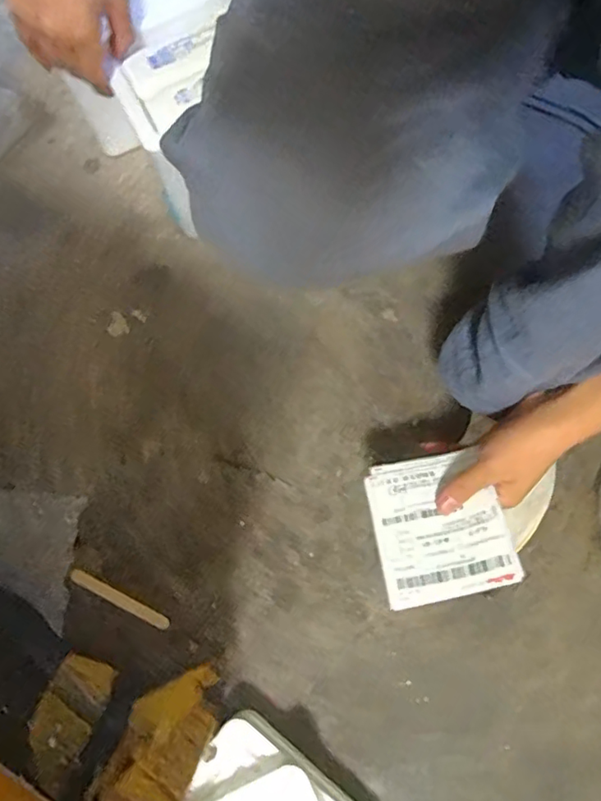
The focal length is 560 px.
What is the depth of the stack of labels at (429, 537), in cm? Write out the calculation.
Edge pixels: (426, 457), (457, 598)
Actual span: about 12.0 cm
Span in the image = sqrt((457 - 426)^2 + (598 - 457)^2) = 144 px
Distance = focal length * actual span / span in the image = 560 * 12.0 / 144 = 46.7 cm
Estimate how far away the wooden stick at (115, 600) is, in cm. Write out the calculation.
Edge pixels: (70, 572), (169, 626)
Actual span: about 11.4 cm
Span in the image = sqrt((169 - 70)^2 + (626 - 572)^2) = 113 px
Distance = focal length * actual span / span in the image = 560 * 11.4 / 113 = 56.5 cm
